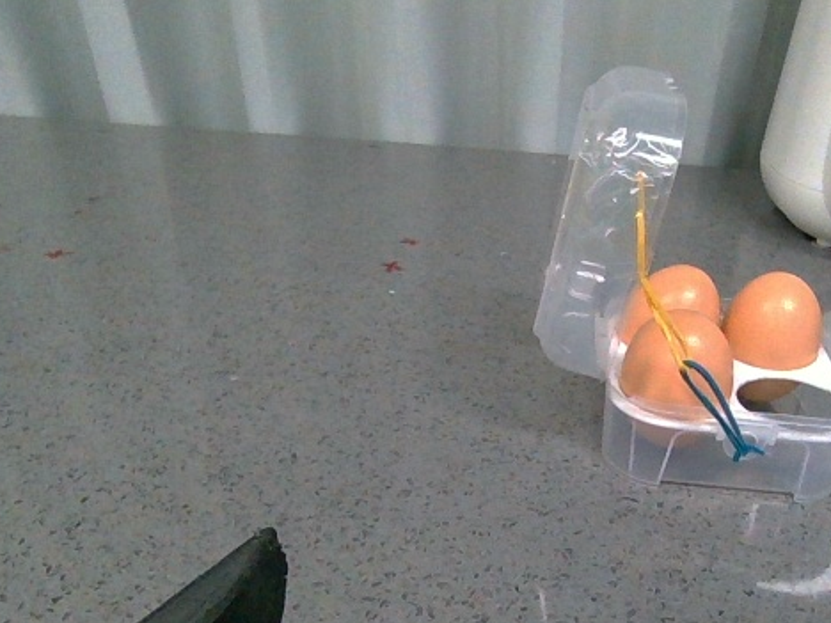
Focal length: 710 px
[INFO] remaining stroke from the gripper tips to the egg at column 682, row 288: 19 centimetres
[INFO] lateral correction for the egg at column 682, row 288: right
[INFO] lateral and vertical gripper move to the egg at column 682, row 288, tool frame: right 6 centimetres, down 3 centimetres
